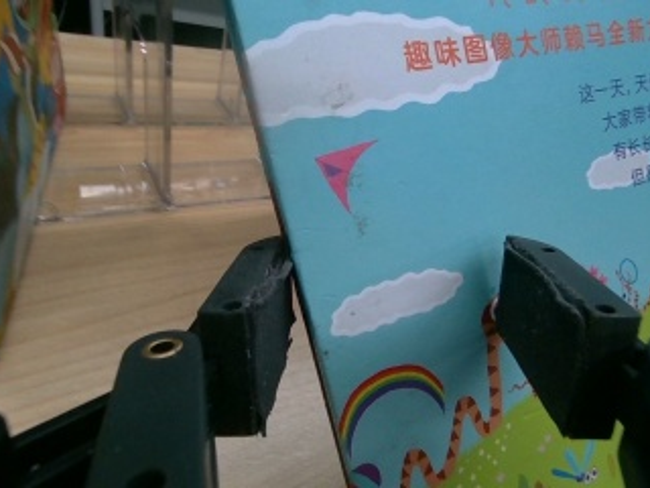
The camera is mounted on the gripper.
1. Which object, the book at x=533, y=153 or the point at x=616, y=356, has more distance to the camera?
The book at x=533, y=153.
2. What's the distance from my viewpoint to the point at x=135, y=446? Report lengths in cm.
About 4.8 centimetres.
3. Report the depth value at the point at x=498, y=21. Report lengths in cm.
About 9.6 centimetres.
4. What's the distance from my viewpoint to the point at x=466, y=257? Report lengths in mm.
About 95 millimetres.
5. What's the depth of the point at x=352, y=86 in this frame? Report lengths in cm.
About 8.6 centimetres.
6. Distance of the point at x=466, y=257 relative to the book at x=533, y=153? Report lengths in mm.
About 30 millimetres.
